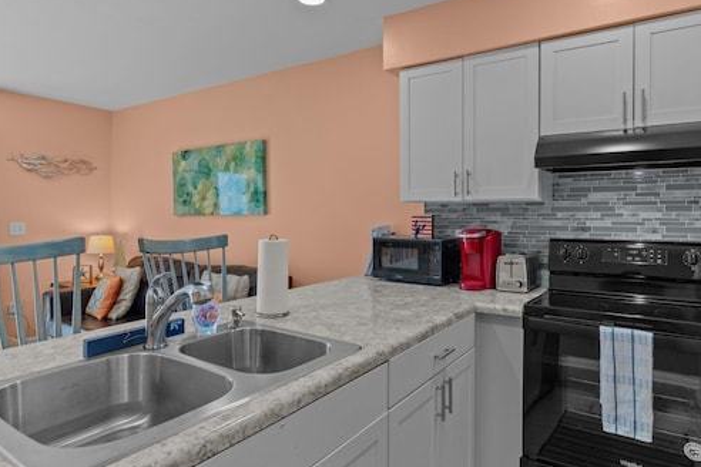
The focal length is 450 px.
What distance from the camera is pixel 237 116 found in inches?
154

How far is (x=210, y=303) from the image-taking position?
140 centimetres

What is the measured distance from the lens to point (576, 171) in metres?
2.24

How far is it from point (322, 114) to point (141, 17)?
1300 mm

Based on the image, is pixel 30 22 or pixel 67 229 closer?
pixel 30 22

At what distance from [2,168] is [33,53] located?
1561 millimetres

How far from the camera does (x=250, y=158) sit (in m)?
3.79

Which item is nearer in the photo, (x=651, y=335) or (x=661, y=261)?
(x=651, y=335)

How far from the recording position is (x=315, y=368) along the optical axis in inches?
44.3

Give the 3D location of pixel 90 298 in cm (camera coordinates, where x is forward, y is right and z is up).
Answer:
(404, -228, -56)

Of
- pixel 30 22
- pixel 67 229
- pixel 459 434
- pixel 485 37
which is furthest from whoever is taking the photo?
pixel 67 229

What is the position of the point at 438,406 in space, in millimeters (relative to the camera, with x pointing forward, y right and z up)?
(1662, 319, -626)

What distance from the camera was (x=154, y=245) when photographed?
2.04 metres

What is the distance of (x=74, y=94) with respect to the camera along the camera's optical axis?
433 cm

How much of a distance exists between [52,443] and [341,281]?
1661mm

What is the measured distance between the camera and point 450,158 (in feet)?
7.83

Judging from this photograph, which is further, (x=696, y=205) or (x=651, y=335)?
(x=696, y=205)

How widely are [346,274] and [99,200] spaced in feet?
10.7

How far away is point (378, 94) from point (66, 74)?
263cm

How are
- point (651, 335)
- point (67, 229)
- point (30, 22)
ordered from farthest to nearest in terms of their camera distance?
point (67, 229), point (30, 22), point (651, 335)

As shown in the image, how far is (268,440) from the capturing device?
0.93 meters

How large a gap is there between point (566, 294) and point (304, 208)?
2.00m

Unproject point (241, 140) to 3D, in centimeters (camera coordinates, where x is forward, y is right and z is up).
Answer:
(388, -94, 81)
